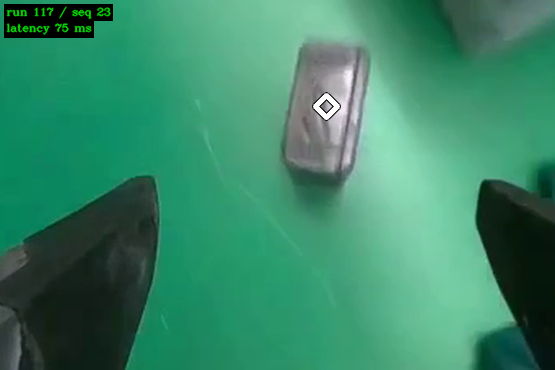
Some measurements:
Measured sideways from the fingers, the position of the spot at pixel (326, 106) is 1.3 centimetres to the right.
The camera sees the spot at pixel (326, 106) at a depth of 22.5 centimetres.
